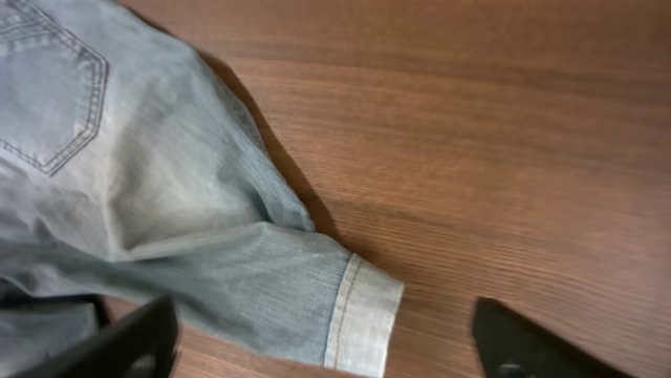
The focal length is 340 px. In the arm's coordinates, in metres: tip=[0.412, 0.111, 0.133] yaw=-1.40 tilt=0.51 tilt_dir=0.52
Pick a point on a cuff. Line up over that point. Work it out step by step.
Cuff: at (369, 292)
Spot straight below the gripper: (372, 248)
Offset right in the image ≈ 0.000 m
Offset up in the image ≈ -0.023 m
Image right, in the arm's axes = (cos(yaw), sin(yaw)) = (cos(-1.40), sin(-1.40)) = (0.170, -0.985)
Image up, in the arm's axes = (-sin(yaw), cos(yaw)) = (0.985, 0.170)
Move = offset right * image right + offset up * image up = 0.000 * (0.170, -0.985) + (-0.023) * (0.985, 0.170) = (-0.023, -0.004) m
Goal = tip + move = (0.412, 0.111) + (-0.023, -0.004) = (0.389, 0.107) m
Length of the move = sqrt((-0.023)^2 + (-0.004)^2) = 0.023 m
Already lined up (within 0.02 m)? 0.023 >= 0.02, so no
